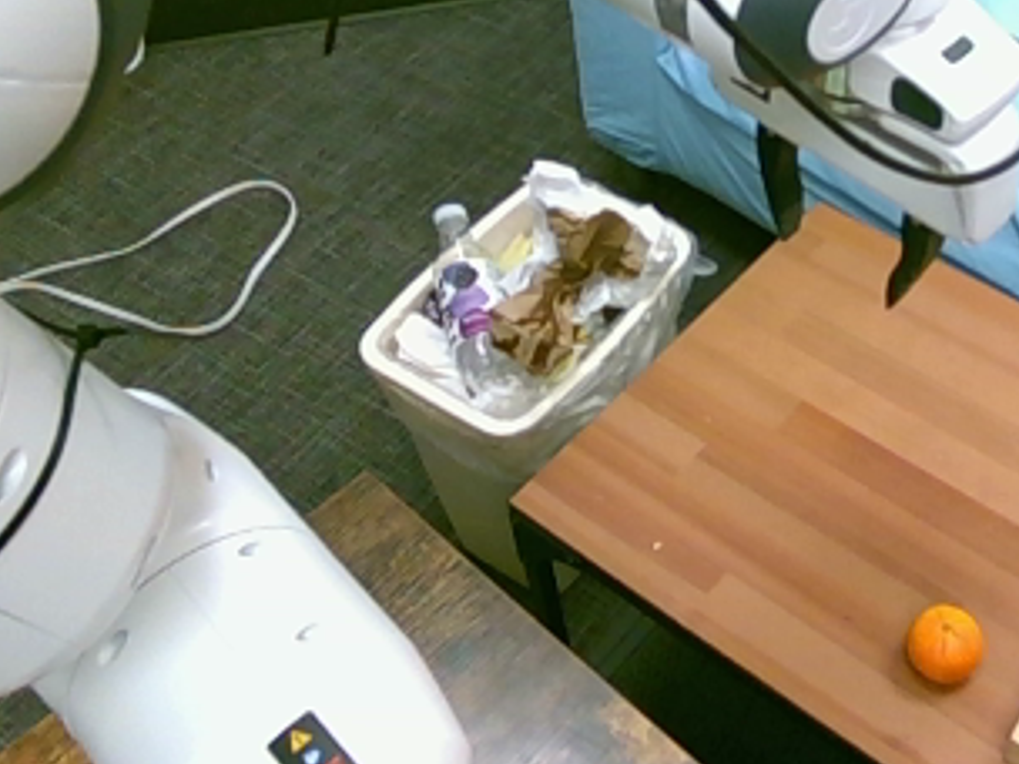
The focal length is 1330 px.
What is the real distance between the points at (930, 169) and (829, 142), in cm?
7.3
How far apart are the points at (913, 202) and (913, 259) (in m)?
0.04
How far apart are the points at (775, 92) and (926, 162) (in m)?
0.11
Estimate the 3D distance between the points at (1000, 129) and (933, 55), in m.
0.06
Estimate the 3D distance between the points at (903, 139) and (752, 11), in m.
0.18
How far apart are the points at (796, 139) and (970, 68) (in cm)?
15.8
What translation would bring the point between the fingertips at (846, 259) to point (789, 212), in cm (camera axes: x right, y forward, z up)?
-3.7, -0.3, 3.0
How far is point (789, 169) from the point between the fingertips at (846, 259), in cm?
7.4
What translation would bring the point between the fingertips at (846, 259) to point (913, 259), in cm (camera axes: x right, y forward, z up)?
3.3, -6.7, -0.1
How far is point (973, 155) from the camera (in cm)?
68.3
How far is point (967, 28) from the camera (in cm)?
68.7
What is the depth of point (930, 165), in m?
0.72
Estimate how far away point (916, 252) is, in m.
0.78
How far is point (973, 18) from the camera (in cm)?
69.2
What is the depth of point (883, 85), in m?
0.68
